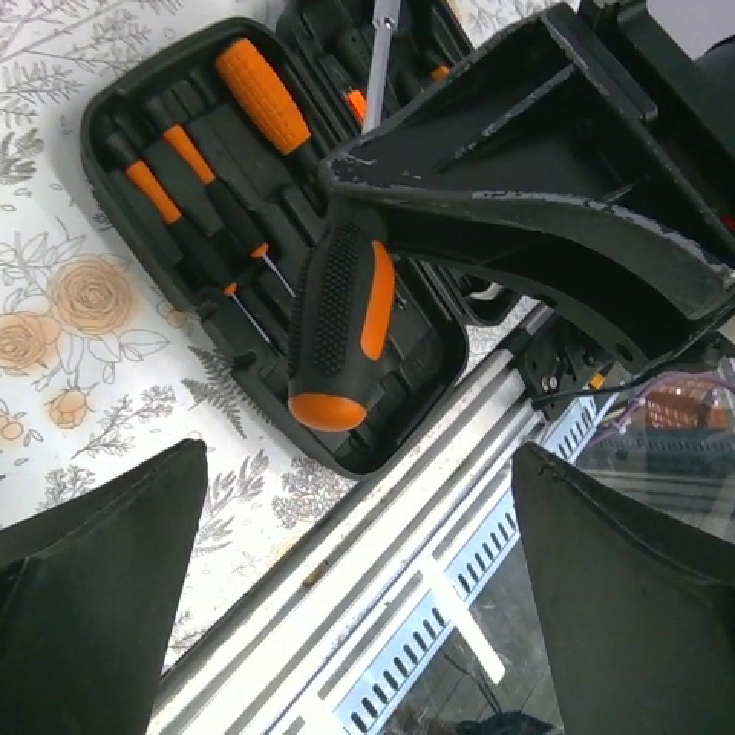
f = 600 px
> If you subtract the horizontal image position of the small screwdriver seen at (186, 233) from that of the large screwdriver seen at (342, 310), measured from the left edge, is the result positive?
yes
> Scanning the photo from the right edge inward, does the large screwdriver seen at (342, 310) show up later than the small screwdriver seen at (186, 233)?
no
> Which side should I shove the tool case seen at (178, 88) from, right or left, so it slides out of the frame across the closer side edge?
right
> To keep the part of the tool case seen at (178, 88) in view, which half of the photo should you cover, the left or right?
right
